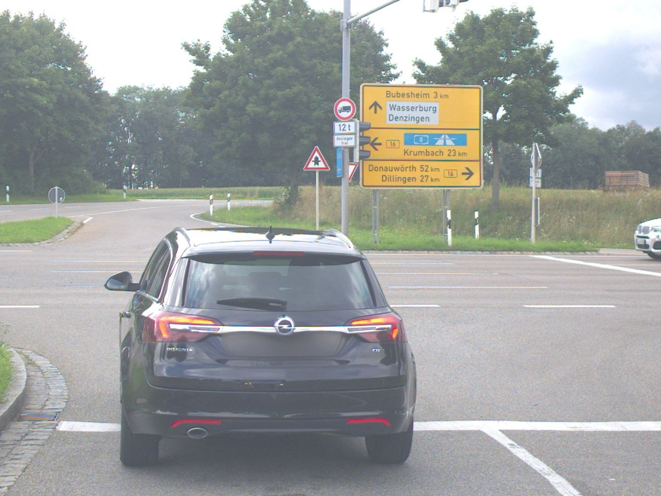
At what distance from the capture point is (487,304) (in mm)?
23368

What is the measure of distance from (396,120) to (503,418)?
28884mm

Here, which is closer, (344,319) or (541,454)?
(344,319)

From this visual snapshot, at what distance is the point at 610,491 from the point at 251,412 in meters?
2.17

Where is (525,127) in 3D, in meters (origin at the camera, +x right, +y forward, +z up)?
(7.37, 56.27, 4.53)

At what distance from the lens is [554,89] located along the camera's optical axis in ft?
185

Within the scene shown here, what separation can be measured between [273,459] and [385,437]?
1.17m

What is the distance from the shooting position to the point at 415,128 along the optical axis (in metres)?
40.4

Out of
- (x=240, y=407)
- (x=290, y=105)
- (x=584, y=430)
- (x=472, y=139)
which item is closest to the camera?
(x=240, y=407)

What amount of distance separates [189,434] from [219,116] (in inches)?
2437

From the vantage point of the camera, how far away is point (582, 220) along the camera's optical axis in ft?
180

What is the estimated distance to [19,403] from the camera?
1119 cm

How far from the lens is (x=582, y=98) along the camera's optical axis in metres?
58.4

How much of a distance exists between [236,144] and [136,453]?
204ft

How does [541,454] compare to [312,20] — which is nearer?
[541,454]

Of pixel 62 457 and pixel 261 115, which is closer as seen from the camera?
pixel 62 457

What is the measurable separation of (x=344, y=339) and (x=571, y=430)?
334 centimetres

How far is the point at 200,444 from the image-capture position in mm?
8321

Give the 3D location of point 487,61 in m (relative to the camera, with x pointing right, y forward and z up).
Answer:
(5.91, 56.06, 6.98)

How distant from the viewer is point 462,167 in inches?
1599

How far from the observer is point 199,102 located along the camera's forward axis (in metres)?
70.7

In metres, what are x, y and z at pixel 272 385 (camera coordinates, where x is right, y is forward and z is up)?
(-0.32, 8.26, -0.76)

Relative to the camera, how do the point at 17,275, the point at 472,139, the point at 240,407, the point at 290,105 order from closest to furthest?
the point at 240,407 < the point at 17,275 < the point at 472,139 < the point at 290,105
